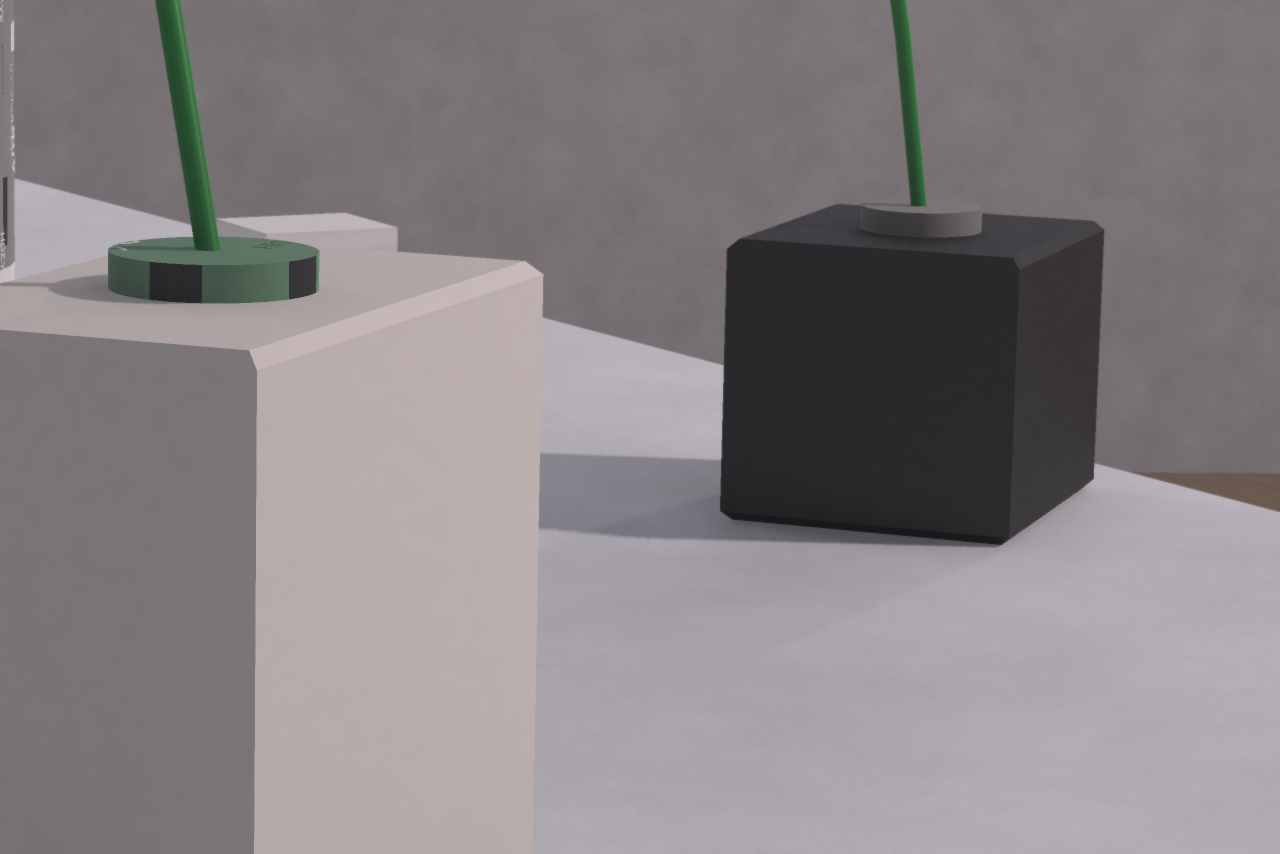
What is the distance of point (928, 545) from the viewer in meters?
0.824

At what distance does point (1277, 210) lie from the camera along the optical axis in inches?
179.25

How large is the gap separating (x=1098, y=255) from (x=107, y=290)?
380mm

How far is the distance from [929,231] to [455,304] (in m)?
0.312

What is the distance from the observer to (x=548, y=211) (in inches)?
176.41

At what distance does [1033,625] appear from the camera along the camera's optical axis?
75.4cm

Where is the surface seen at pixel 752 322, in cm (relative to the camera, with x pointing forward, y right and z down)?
(83.4, 2.3, -2.1)

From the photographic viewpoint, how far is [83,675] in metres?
0.502

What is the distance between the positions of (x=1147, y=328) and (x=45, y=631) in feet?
13.497

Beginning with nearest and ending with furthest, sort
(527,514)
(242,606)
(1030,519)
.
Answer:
(242,606), (527,514), (1030,519)

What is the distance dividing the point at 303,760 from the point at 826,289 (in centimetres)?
33.6

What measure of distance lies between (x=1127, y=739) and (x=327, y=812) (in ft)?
0.643

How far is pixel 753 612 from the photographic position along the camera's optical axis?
759 millimetres

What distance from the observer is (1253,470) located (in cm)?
460.4

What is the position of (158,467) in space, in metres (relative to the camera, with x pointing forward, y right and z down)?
(0.494, -0.058, 0.005)

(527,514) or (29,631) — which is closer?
(29,631)

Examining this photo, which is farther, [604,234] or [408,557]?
[604,234]

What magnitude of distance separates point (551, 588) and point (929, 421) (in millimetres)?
95

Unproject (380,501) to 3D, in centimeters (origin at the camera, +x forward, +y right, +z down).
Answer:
(52.5, -3.3, 1.0)

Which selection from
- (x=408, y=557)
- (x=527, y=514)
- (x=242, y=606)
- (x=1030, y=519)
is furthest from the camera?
(x=1030, y=519)

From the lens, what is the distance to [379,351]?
0.521m

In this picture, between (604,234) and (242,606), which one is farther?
(604,234)

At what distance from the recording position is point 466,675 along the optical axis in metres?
0.558
